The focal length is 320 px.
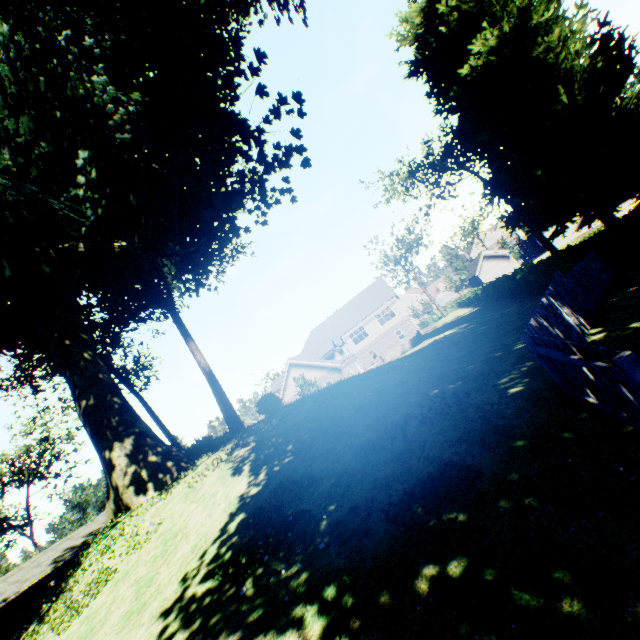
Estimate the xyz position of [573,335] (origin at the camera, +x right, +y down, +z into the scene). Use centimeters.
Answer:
(500, 31, 632)

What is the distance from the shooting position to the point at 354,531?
179 inches

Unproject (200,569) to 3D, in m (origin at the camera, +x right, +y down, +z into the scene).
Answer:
(-2.36, 4.92, 6.32)

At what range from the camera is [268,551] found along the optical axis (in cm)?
521

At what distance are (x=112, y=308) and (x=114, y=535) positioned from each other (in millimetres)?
15205

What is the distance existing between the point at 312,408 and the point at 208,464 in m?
4.57

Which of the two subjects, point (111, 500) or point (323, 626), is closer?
point (323, 626)

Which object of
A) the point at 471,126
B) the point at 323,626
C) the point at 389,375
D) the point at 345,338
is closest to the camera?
the point at 323,626

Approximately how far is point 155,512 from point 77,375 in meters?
7.22

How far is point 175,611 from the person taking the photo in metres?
5.44

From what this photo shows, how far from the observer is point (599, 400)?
3992 mm

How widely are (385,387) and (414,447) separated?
5570mm

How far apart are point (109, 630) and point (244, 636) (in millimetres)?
4530

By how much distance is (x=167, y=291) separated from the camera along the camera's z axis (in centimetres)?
1995

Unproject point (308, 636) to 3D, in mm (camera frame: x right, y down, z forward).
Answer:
(-120, 3309, 3346)

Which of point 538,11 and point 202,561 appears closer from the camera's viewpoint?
point 202,561

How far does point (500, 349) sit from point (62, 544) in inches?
1953

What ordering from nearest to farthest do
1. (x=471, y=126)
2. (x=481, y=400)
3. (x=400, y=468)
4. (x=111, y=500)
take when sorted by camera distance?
1. (x=400, y=468)
2. (x=481, y=400)
3. (x=111, y=500)
4. (x=471, y=126)

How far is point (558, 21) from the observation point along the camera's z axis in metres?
20.8

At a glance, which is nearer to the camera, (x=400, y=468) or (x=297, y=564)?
(x=297, y=564)

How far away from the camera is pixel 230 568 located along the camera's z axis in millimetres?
5508

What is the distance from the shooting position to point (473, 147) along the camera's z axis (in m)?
25.8

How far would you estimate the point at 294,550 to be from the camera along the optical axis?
5.05 metres
